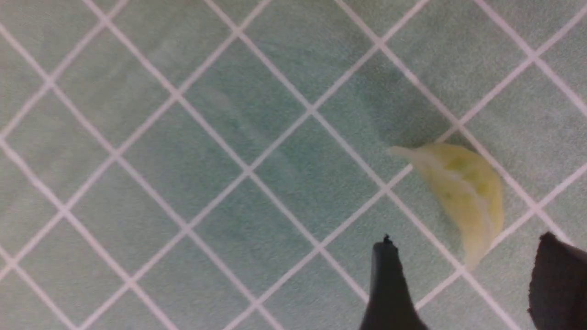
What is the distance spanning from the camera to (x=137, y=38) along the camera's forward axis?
0.195m

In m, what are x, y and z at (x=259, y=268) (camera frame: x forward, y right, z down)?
(0.197, -0.020, 0.045)

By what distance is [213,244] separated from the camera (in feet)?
0.652

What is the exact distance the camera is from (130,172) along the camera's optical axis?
201 mm

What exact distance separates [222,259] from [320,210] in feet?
0.174

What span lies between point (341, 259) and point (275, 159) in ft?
0.181

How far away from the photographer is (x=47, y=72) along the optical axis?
0.202 meters

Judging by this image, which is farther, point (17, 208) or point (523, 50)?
point (17, 208)

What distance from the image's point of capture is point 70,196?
206 millimetres

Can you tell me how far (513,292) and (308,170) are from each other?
105 mm

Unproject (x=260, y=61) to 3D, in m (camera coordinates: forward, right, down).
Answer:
(0.189, -0.019, -0.051)

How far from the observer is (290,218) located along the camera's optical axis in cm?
19.3

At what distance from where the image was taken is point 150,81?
0.643 feet

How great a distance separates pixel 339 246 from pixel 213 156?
0.072 m

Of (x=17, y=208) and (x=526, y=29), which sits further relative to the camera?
(x=17, y=208)

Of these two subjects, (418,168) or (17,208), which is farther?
(17,208)

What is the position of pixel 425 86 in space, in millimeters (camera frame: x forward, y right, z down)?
(181, 54, -37)

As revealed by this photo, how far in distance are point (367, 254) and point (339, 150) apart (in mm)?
49

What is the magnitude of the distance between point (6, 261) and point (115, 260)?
60 millimetres

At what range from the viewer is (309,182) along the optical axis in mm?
190

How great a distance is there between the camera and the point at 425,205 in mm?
185
